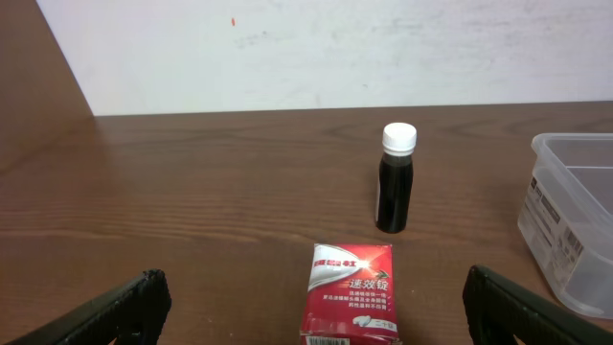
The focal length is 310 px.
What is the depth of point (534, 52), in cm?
50.9
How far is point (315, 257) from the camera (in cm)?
23.6
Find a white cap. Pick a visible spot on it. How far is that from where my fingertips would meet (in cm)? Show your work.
Where the fingertips would meet: pixel (305, 283), depth ~ 9.5 cm
White cap: pixel (398, 132), depth ~ 27.4 cm
Ahead = object depth - fingertip depth = 27.4 - 9.5 = 17.9 cm
Right of the fingertips ~ 8.1 cm
Down from the fingertips ~ -7.0 cm
Straight-line distance = sqrt(ahead**2 + right**2 + down**2) = sqrt(17.9**2 + 8.1**2 + (-7.0)**2) = 20.9 cm
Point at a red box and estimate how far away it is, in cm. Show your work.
Pixel: (350, 311)
Edge pixels: (308, 294), (393, 294)
Apparent size = 393 - 308 = 85 px
Real size ~ 5.6 cm
Distance = focal length * real size / apparent size = 310 * 5.6 / 85 = 20.4 cm
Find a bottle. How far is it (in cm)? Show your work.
Pixel: (395, 167)
Edge pixels: (378, 176), (412, 179)
Apparent size = sqrt((412 - 378)**2 + (179 - 176)**2) = 34 px
Real size ~ 3.1 cm
Distance = focal length * real size / apparent size = 310 * 3.1 / 34 = 28.3 cm
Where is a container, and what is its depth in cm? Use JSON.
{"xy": [565, 223], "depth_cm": 23.0}
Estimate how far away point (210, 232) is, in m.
0.348
